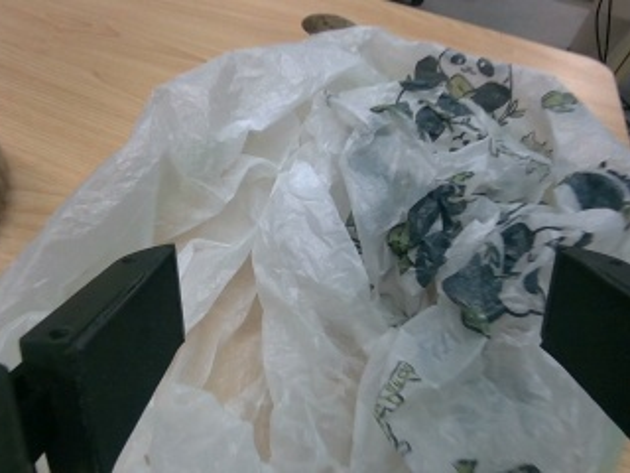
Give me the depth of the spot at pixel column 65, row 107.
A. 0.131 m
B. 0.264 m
B. 0.264 m
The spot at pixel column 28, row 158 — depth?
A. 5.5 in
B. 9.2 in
B. 9.2 in
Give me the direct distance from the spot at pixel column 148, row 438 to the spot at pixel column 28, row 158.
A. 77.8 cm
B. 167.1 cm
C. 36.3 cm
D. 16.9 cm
D. 16.9 cm
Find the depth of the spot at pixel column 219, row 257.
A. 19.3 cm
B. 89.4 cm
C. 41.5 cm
A. 19.3 cm
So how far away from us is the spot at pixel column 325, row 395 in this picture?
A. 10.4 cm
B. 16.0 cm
B. 16.0 cm
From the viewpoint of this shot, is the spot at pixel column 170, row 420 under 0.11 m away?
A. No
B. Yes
A. No
